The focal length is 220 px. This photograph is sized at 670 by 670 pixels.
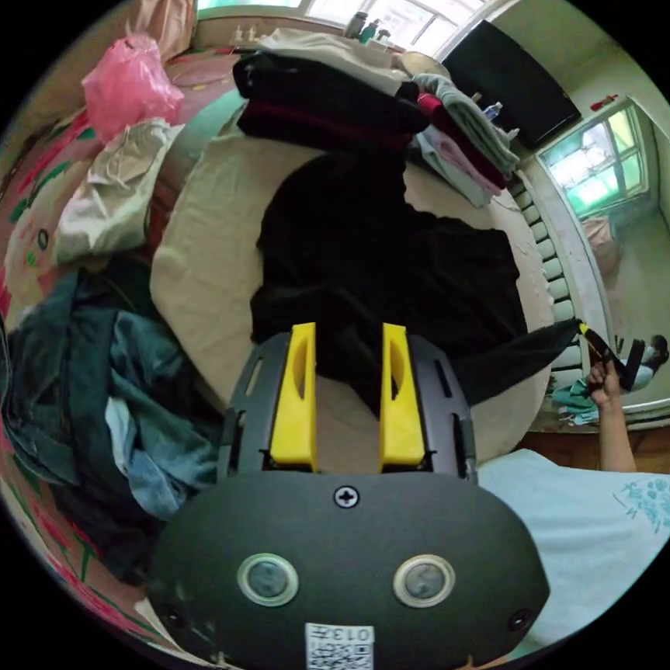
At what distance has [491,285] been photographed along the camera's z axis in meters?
0.39

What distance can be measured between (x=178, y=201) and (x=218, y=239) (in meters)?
0.10

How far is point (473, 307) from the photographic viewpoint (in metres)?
0.35

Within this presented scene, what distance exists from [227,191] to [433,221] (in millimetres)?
354

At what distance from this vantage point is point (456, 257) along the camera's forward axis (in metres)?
0.36

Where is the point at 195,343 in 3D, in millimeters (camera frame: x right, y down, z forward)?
(-153, 10, 213)

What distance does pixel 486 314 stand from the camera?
355mm

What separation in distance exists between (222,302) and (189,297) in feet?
0.14

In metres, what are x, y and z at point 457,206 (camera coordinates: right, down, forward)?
(0.308, -0.327, 0.443)

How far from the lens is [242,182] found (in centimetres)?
25.9

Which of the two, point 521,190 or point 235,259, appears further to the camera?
point 521,190

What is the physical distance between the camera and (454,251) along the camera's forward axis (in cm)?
36.0

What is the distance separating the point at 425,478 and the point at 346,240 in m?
0.29

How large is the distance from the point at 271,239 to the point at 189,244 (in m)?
0.11

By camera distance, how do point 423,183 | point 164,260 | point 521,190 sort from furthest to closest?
point 521,190 → point 423,183 → point 164,260

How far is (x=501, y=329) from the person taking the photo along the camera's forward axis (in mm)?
359

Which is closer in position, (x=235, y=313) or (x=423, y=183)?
(x=235, y=313)

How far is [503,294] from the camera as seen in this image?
0.40 meters

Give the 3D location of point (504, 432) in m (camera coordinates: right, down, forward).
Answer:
(0.362, 0.217, 0.358)

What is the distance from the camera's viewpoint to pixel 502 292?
0.40 meters

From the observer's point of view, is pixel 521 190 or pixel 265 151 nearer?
pixel 265 151

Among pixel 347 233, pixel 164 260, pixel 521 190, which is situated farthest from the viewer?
pixel 521 190

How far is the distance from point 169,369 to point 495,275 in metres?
0.60
